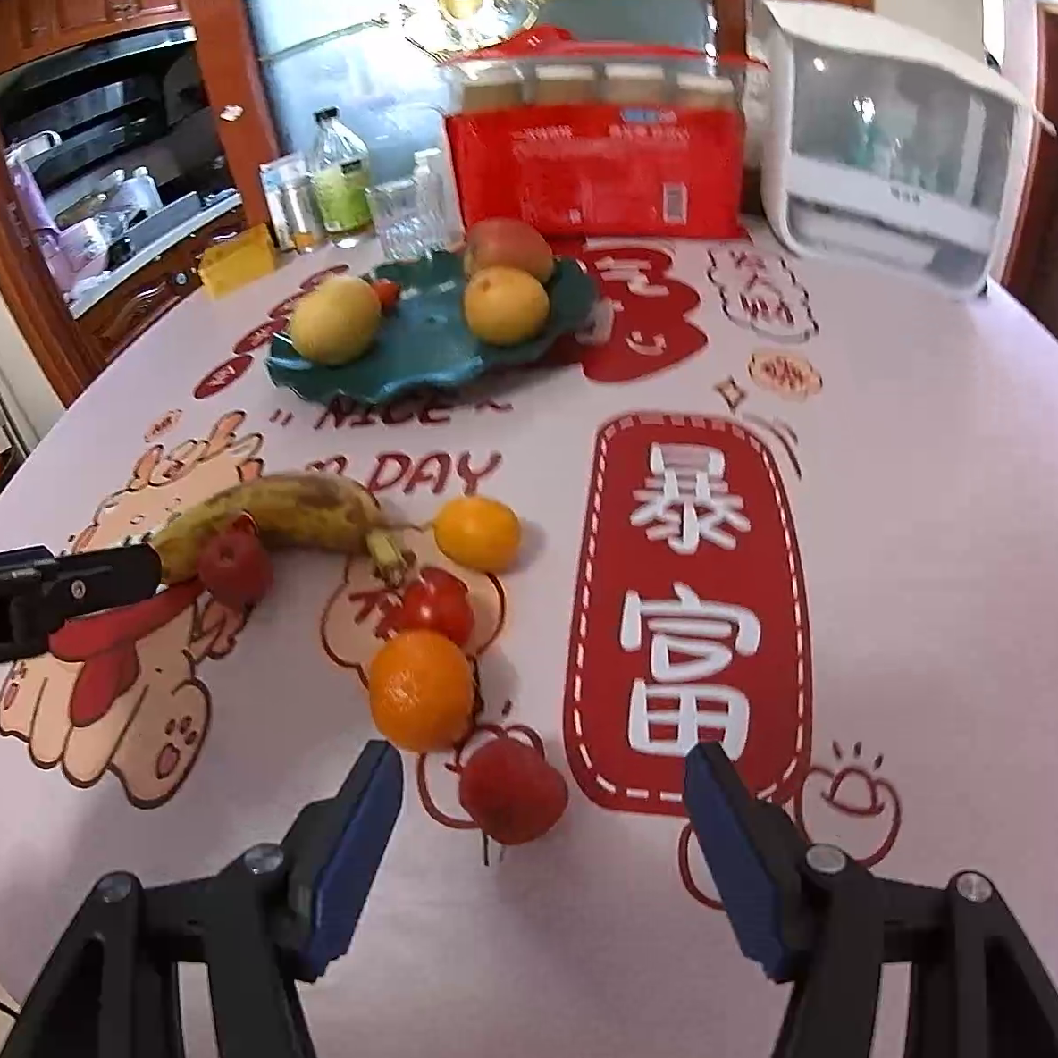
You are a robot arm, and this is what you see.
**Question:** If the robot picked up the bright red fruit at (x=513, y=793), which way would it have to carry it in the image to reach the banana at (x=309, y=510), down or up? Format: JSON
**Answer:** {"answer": "up"}

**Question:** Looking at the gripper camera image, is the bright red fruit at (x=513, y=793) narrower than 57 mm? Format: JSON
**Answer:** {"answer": true}

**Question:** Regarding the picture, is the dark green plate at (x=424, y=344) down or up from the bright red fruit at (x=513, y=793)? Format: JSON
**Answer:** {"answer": "up"}

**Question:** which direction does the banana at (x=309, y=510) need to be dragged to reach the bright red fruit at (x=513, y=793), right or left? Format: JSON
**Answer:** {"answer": "right"}

